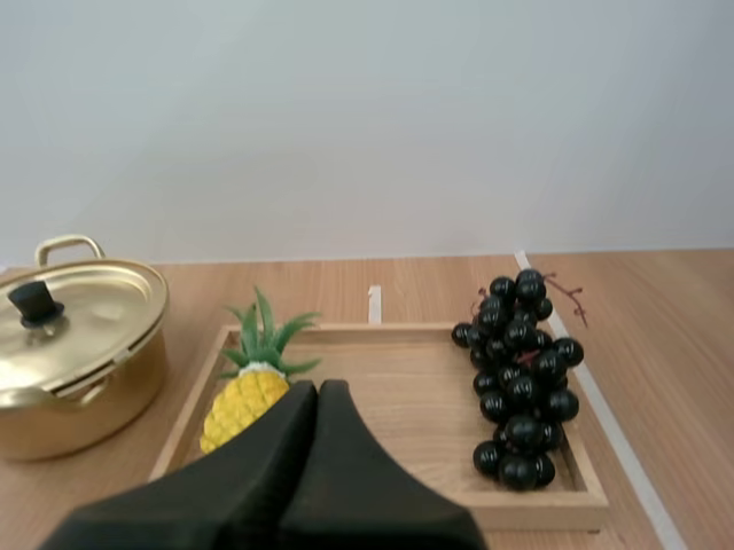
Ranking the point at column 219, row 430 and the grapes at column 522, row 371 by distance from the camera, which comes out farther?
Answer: grapes at column 522, row 371
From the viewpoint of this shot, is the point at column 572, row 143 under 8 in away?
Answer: Nope
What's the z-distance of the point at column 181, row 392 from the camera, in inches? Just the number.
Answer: 13.8
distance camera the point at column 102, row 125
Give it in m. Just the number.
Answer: 0.433
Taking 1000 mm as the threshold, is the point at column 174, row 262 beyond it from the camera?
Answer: Nope
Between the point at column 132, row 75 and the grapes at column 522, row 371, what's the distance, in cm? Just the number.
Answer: 42.2
